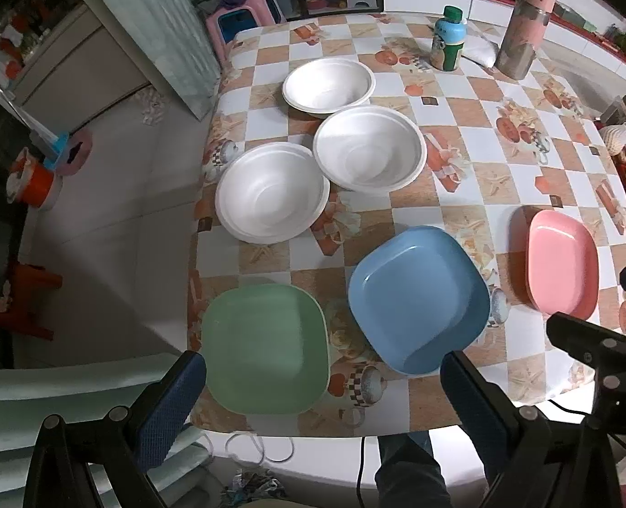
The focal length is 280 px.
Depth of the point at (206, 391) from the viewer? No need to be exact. 12 in
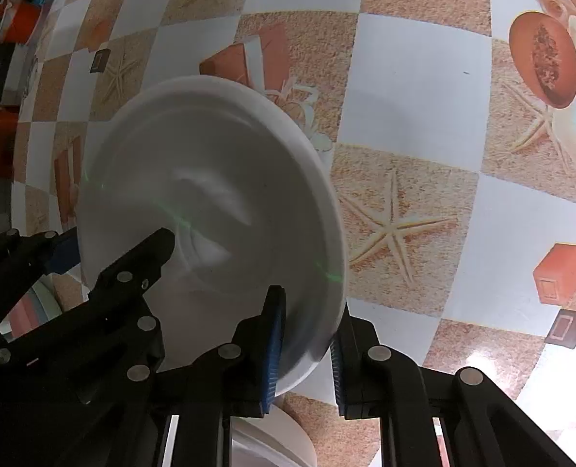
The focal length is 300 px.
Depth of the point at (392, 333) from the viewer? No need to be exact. 5 in
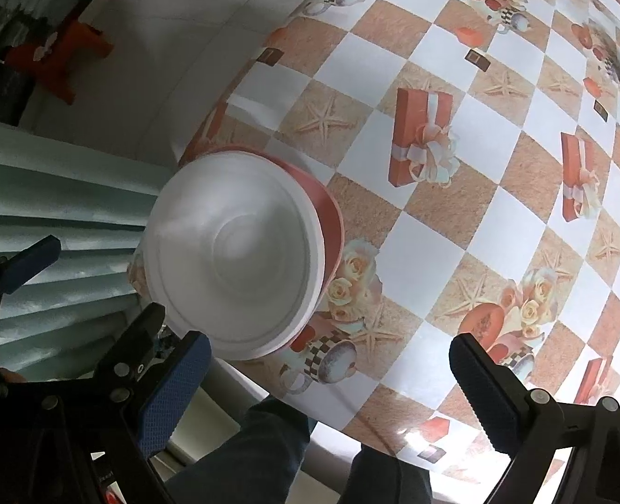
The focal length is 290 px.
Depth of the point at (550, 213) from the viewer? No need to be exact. 8 in
